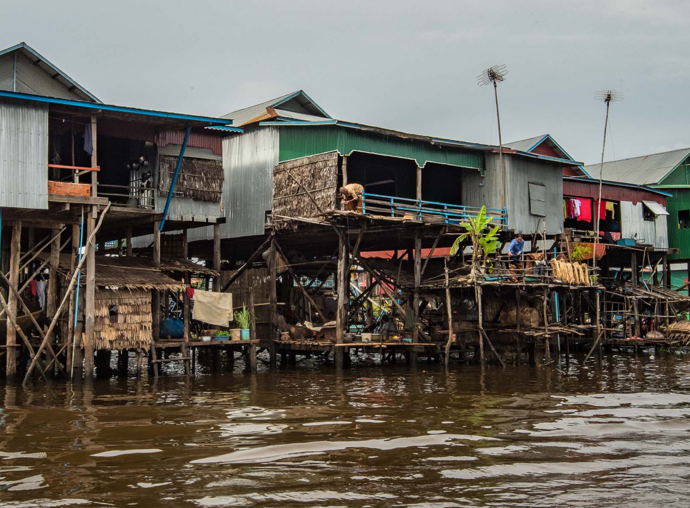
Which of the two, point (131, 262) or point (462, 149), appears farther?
point (462, 149)

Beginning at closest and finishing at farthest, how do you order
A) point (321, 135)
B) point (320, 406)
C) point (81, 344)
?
point (320, 406)
point (81, 344)
point (321, 135)

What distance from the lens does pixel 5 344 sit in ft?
65.5

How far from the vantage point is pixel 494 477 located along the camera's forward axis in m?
9.03

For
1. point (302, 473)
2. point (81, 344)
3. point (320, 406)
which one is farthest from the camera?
point (81, 344)

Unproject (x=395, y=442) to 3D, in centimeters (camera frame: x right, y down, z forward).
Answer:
(63, 234, 1120)

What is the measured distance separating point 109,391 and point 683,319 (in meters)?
24.4

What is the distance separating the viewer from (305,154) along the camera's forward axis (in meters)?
26.2

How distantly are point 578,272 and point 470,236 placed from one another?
383cm

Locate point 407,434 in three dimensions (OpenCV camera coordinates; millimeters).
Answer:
(818, 2378, 11898)

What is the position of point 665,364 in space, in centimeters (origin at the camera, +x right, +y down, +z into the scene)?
(966, 332, 2718)

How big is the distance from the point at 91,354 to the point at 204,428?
8.34m

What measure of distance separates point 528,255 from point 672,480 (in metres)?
18.7

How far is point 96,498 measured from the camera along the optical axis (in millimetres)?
7934

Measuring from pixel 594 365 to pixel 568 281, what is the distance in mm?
2632

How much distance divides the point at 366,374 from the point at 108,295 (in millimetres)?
7001

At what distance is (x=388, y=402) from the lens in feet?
51.7

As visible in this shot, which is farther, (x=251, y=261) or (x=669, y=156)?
(x=669, y=156)

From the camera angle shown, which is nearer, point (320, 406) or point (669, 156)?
point (320, 406)

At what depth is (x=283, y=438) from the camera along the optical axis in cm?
1146

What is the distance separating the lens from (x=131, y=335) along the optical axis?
2097 centimetres

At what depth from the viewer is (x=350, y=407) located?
15.0m

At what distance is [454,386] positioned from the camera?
1927cm
